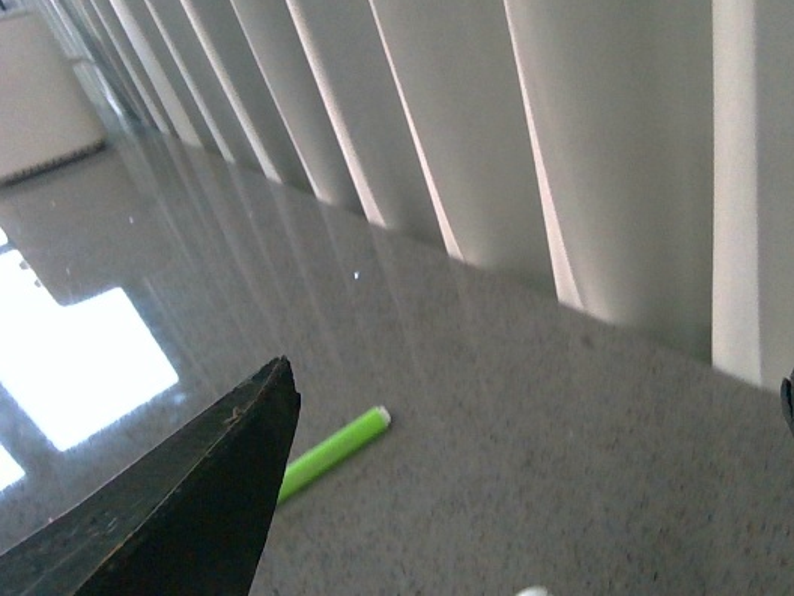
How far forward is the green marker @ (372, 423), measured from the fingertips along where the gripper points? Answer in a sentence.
Along where the gripper points, the separation between its tips and the green marker @ (372, 423) is 218 millimeters.
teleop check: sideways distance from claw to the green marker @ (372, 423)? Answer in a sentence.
To line the gripper up with the green marker @ (372, 423), it needs to move 84 millimeters to the left.
